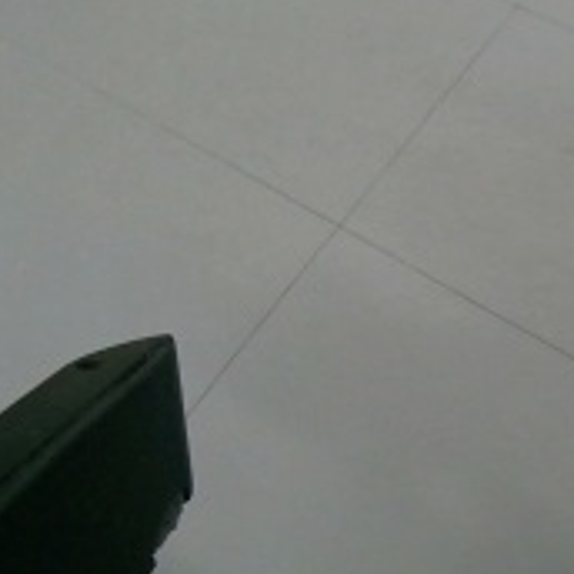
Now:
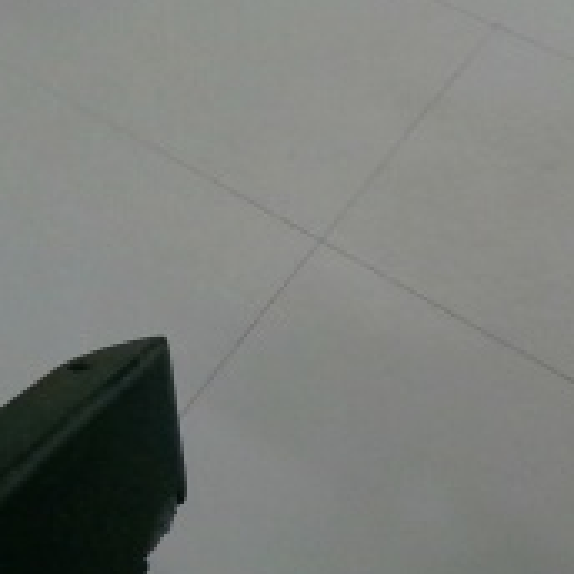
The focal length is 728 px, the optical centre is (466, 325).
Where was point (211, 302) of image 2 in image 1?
[229, 287]
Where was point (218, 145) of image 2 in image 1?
[236, 129]
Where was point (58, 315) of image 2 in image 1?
[78, 300]
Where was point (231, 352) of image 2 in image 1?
[249, 338]
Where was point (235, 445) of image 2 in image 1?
[252, 431]
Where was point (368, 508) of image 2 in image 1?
[385, 496]
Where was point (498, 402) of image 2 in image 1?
[517, 390]
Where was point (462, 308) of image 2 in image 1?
[481, 295]
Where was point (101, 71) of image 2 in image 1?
[120, 55]
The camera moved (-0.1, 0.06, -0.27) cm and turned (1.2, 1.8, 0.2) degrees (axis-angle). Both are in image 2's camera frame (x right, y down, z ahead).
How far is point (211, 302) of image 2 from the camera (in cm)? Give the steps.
Match in image 1: (229, 287)
Lens distortion: small
Corrected for the turn = (229, 287) rotated by (-1.2, -1.8, -0.2) degrees = (204, 303)
Parallax in x = 204 - 211 = -7 px, too small to triangulate
Depth ≈ 19.4 cm
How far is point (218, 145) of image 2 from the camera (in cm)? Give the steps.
Match in image 1: (236, 129)
Lens distortion: small
Corrected for the turn = (236, 129) rotated by (-1.2, -1.8, -0.2) degrees = (211, 144)
Parallax in x = 211 - 218 = -7 px, too small to triangulate
Depth ≈ 21.5 cm
